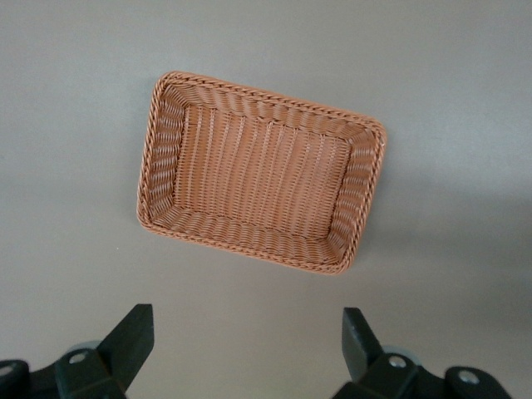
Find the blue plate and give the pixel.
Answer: I don't see the blue plate anywhere in the frame.
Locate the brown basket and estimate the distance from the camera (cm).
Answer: (166, 141), 50.3 centimetres
